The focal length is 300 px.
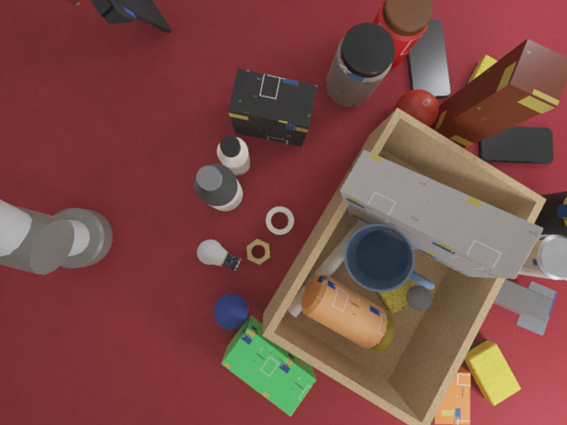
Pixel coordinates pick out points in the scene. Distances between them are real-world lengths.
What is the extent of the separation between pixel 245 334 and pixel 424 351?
29.0 cm

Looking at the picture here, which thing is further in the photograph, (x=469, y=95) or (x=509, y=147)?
(x=509, y=147)

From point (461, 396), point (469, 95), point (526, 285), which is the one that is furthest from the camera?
point (526, 285)

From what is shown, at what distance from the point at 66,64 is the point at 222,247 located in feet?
1.437

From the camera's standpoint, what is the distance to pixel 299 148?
0.551 metres

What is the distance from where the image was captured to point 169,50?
552 mm

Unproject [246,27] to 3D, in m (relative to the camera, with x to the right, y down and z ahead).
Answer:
(-0.070, -0.350, 0.564)

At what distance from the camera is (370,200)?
358 millimetres

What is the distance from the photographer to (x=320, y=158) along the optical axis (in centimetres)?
55.2

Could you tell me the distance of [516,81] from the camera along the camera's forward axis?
1.223 ft

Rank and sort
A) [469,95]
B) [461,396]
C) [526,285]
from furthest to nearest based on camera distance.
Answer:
1. [526,285]
2. [461,396]
3. [469,95]

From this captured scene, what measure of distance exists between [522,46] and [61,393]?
2.816 ft

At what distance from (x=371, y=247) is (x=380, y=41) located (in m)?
0.324

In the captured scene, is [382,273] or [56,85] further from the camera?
[56,85]

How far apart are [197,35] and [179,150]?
0.222m

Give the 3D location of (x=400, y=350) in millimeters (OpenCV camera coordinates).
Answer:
(207, 245, 529)

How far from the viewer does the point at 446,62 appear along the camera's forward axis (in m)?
0.571

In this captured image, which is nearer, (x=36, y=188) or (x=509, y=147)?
(x=36, y=188)

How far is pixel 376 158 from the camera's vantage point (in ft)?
1.201

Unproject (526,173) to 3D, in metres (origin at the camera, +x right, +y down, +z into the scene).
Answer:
(0.466, -0.074, 0.571)

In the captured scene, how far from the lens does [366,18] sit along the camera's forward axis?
57.8cm

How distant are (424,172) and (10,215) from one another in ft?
1.998

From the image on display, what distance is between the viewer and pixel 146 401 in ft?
1.651
